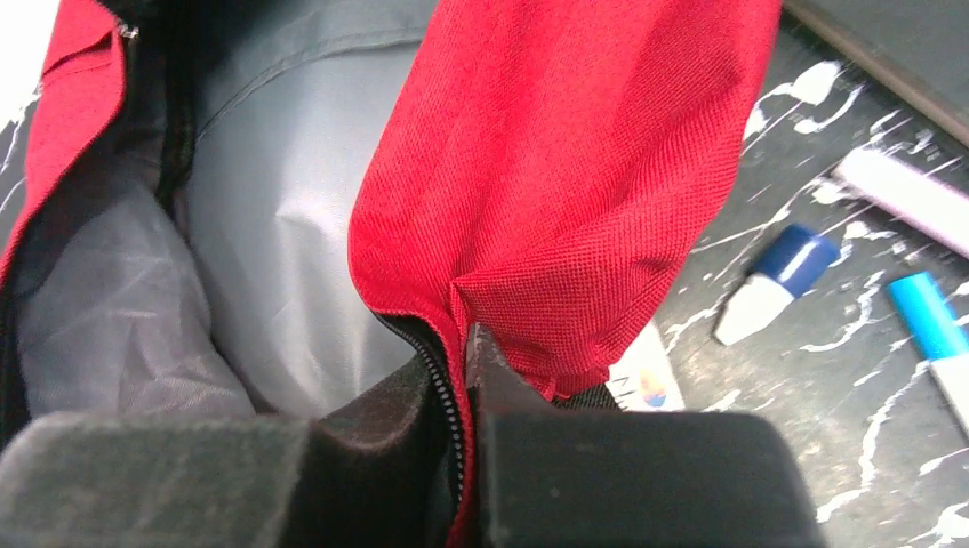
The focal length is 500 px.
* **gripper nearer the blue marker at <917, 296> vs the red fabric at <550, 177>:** The red fabric
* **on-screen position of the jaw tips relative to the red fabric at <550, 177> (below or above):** Below
